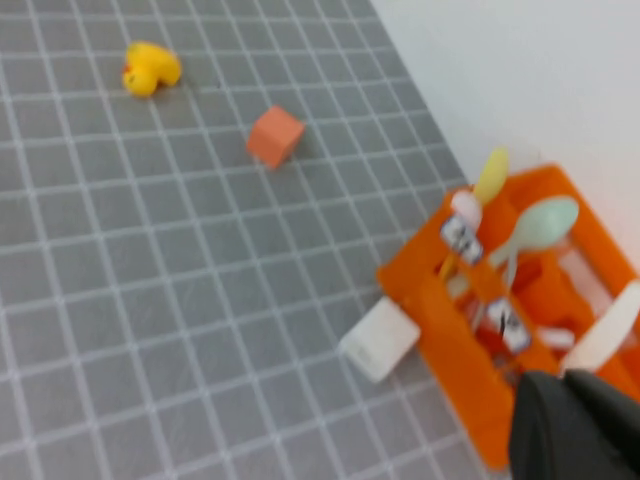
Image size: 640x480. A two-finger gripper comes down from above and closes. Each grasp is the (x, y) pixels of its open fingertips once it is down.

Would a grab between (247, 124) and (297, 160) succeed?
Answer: Yes

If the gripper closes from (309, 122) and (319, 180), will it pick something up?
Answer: No

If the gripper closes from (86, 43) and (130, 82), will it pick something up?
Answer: No

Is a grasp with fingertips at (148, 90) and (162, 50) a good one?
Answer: No

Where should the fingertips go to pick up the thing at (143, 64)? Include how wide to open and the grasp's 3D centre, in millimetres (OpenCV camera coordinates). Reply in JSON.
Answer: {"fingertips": [[118, 43], [177, 100]], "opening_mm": 80, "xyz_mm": [-160, -171, 575]}

